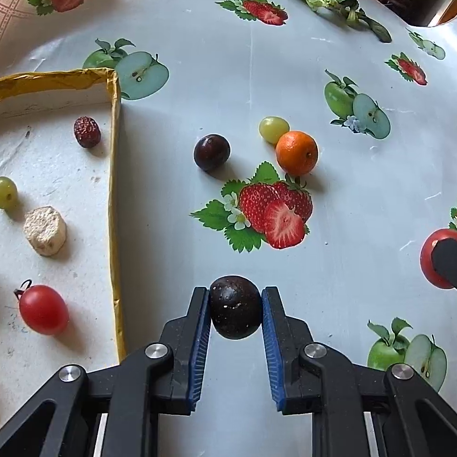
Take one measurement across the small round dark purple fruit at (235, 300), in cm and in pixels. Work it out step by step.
Real size ≈ 2.7 cm
Endpoints: (235, 275), (235, 340)
Apparent size = 340 - 275 = 65 px
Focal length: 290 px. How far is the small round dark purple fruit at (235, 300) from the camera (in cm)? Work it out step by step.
Distance = focal length × real size / apparent size = 290 × 2.7 / 65 = 12.0 cm
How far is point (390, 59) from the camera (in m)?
0.346
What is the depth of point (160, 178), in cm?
21.3
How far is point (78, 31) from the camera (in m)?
0.237
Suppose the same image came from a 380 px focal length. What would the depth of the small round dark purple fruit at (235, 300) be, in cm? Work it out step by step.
Distance = focal length × real size / apparent size = 380 × 2.7 / 65 = 15.8 cm
